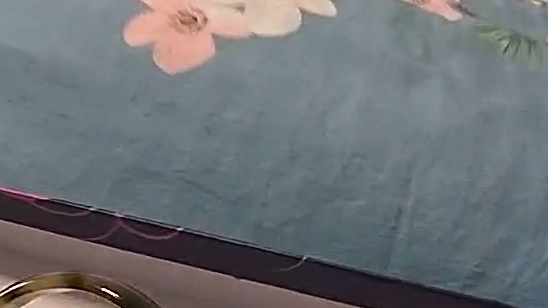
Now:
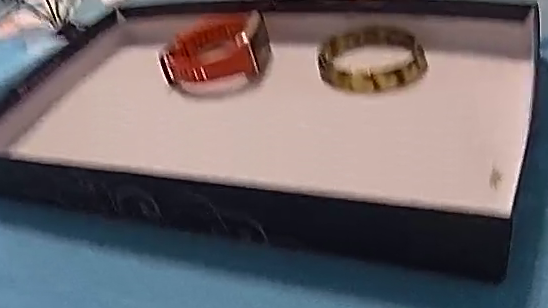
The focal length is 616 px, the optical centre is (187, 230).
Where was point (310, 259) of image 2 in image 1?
out of view
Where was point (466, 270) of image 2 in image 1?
out of view
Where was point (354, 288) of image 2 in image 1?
out of view
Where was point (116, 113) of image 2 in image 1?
out of view
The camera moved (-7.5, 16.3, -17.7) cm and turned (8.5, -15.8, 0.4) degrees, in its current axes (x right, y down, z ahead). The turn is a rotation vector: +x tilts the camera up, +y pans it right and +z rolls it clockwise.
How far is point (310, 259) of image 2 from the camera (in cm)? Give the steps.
Same point in image 1: out of view, so can't triangulate
Depth ≈ 23.4 cm
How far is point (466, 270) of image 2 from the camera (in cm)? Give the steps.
Same point in image 1: out of view, so can't triangulate
Depth ≈ 20.2 cm
